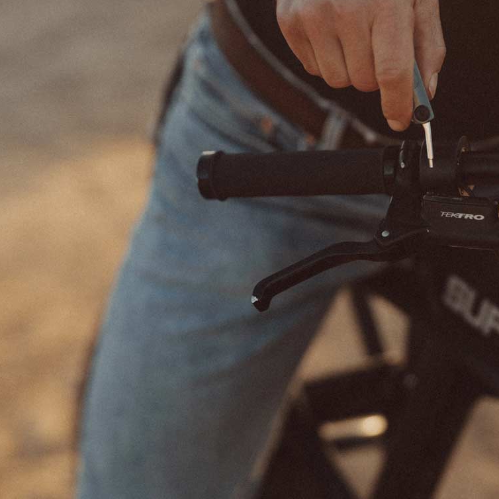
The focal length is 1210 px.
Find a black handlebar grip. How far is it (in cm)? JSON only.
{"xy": [296, 173], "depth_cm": 74.3}
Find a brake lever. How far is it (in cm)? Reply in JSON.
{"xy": [335, 261], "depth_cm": 71.1}
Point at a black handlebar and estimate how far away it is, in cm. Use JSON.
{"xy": [415, 188], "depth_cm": 71.3}
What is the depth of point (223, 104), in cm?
104.1
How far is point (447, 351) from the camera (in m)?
0.98
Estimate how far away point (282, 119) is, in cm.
101.6
